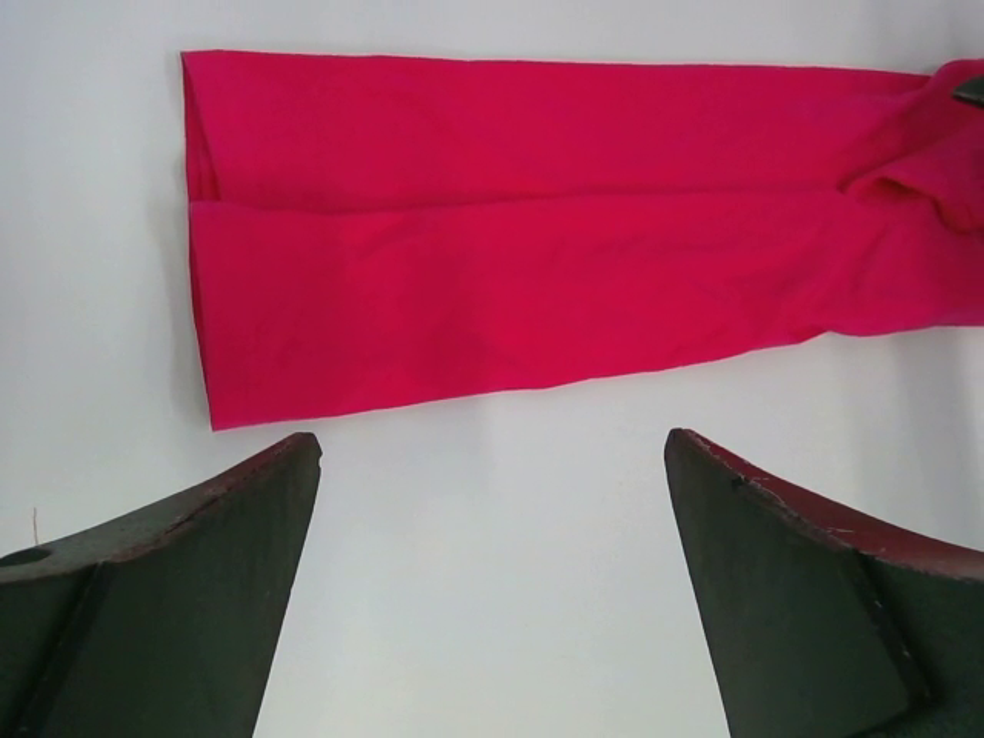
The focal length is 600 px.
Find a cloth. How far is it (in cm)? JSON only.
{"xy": [422, 229], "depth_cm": 32.3}
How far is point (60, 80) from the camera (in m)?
0.286
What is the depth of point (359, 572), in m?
0.305
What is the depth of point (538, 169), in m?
0.349
